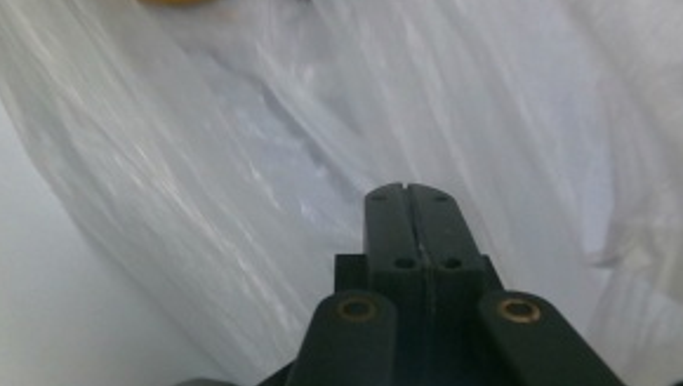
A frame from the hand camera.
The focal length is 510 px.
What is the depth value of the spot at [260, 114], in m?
Roughly 0.155 m.
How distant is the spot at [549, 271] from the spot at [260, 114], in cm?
Roughly 9.7 cm.
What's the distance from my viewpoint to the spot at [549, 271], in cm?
Roughly 14.7 cm.
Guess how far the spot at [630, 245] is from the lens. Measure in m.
Roughly 0.154 m.
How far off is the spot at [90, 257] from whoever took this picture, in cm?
Roughly 13.4 cm.
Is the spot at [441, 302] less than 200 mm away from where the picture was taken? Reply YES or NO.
YES.
